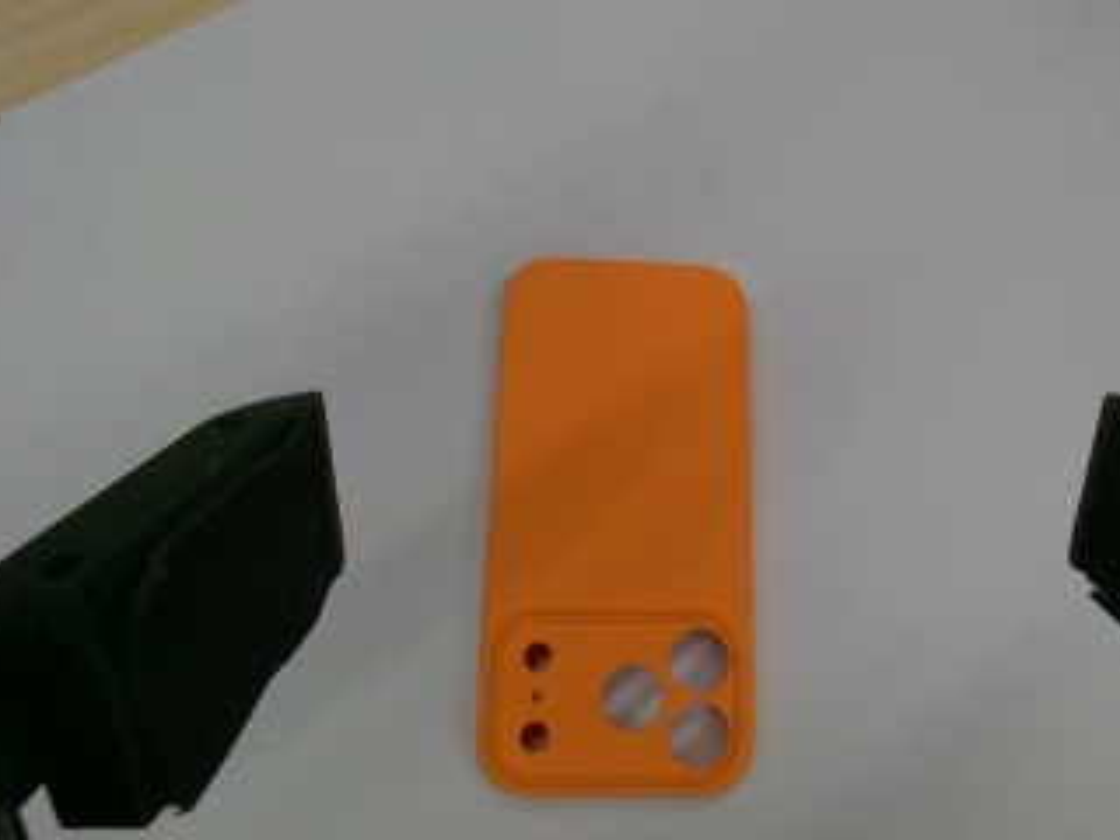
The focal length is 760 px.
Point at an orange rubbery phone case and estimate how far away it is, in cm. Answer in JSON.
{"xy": [617, 649], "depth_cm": 20.7}
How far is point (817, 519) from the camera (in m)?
0.23
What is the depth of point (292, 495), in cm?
7.6
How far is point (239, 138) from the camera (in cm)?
24.5
